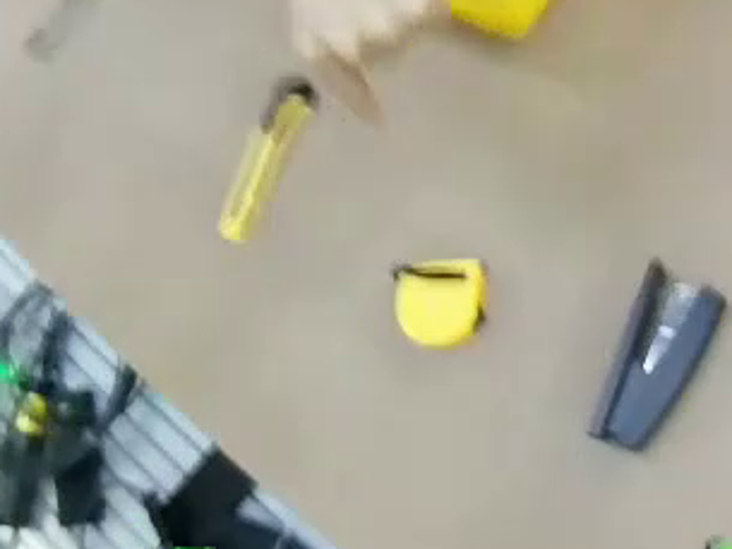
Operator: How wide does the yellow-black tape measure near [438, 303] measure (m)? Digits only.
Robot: 0.065
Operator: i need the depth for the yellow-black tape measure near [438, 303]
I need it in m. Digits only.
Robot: 0.588
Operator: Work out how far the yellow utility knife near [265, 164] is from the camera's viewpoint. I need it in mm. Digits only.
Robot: 686
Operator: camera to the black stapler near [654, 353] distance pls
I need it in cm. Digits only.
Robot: 52.8
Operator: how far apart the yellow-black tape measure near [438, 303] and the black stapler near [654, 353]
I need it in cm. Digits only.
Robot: 15.0
